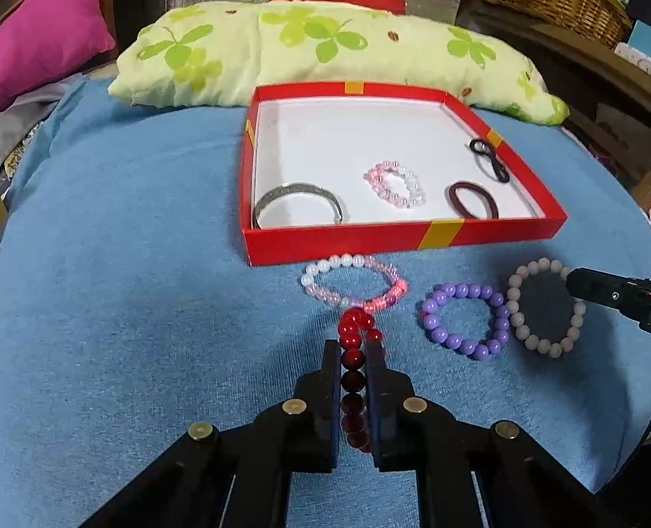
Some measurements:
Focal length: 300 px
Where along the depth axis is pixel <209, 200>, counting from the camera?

227 millimetres

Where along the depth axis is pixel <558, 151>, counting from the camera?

366 millimetres

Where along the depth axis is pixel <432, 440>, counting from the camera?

61 millimetres

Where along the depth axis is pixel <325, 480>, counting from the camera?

117 millimetres

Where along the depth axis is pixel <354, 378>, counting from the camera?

113 millimetres

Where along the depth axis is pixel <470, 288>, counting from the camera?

178 millimetres

